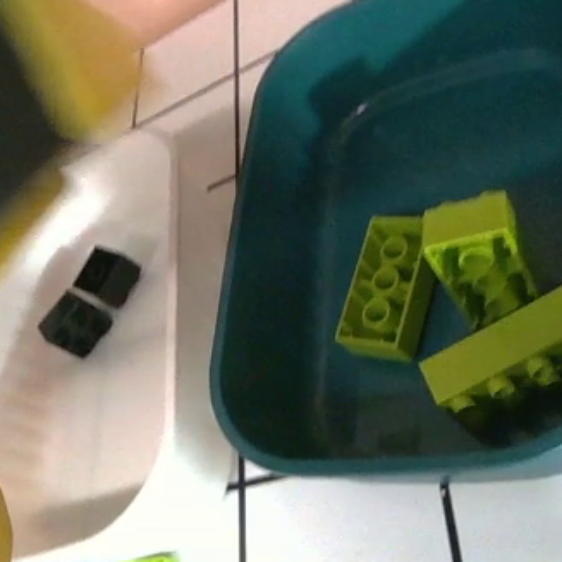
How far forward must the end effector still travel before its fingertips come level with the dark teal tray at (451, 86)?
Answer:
About 30.8 centimeters.
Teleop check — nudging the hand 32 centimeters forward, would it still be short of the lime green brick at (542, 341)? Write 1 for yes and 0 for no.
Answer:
0
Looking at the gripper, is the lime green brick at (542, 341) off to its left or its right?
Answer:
Right, that's it.
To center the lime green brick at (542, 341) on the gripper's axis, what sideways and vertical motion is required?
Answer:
It's 9.6 centimeters to the right and 6.5 centimeters down in the gripper's frame.
